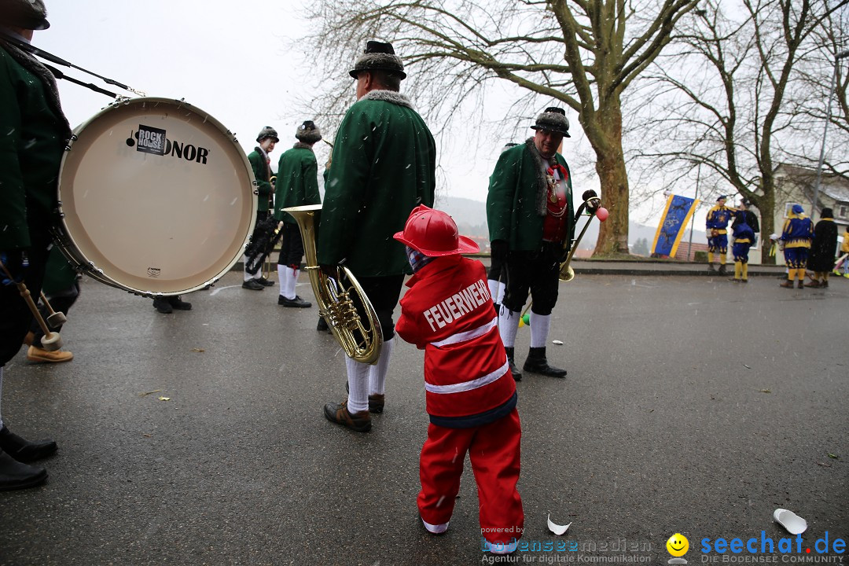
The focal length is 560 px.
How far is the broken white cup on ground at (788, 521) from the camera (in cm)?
244.2
